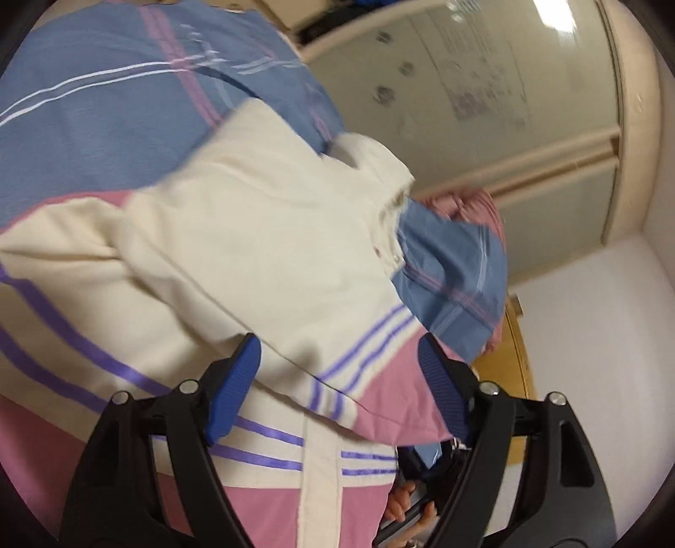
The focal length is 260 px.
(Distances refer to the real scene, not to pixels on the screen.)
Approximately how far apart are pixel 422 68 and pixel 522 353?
1.648 metres

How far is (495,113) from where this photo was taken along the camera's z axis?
79.8 centimetres

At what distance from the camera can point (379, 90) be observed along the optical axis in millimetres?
798

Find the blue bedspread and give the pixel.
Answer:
[106, 106]

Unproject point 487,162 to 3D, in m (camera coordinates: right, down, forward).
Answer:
(0.689, -0.490, 0.980)

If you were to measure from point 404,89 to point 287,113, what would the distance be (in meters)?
0.719

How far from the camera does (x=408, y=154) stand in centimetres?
99.6

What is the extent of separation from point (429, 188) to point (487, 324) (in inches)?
25.92

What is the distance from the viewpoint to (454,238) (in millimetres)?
836

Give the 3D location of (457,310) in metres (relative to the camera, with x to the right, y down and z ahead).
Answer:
(0.389, 0.137, 0.779)

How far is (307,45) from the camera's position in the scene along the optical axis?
2.208ft

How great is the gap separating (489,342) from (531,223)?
785 mm

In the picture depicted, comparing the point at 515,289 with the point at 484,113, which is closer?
the point at 484,113

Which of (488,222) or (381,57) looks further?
(488,222)

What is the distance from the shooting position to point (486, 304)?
0.793 m

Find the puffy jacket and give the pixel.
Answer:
(236, 236)

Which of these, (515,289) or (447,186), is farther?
(515,289)

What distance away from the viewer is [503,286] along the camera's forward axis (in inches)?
33.46

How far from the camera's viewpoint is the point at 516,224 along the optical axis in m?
1.239
